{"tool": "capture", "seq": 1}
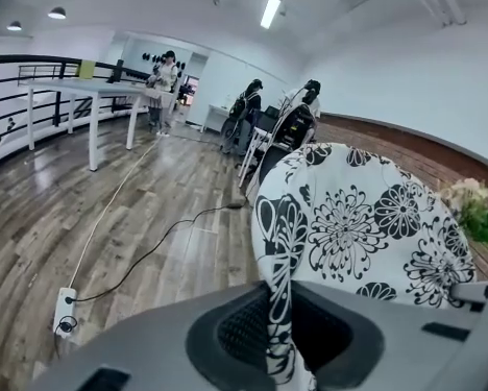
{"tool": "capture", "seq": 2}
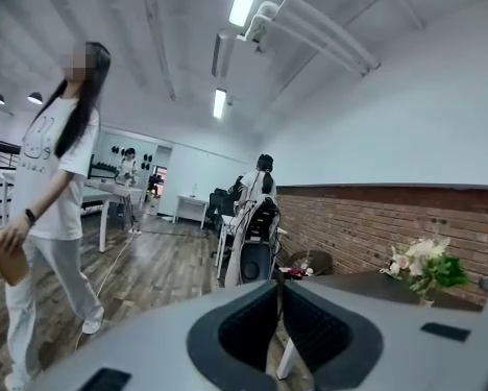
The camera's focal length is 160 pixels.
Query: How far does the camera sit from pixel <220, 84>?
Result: The camera is 275.7 cm from pixel <220, 84>.
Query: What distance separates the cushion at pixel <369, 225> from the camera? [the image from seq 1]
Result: It's 15.2 cm away.
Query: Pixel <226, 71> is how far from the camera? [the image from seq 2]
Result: Around 204.9 cm.
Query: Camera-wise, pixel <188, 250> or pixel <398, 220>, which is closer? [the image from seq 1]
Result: Should be pixel <398, 220>.
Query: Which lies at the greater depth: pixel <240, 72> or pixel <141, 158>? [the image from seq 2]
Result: My answer is pixel <141, 158>.
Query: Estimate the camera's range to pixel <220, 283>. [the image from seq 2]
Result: About 178.2 cm from the camera.
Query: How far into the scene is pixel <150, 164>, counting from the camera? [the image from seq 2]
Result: Roughly 548.5 cm from the viewpoint.
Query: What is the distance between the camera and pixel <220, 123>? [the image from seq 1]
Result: 418.8 cm, roughly.
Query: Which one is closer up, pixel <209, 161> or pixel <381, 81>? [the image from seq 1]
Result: Pixel <381, 81> is nearer.
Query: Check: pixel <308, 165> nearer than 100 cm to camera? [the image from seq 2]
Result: no
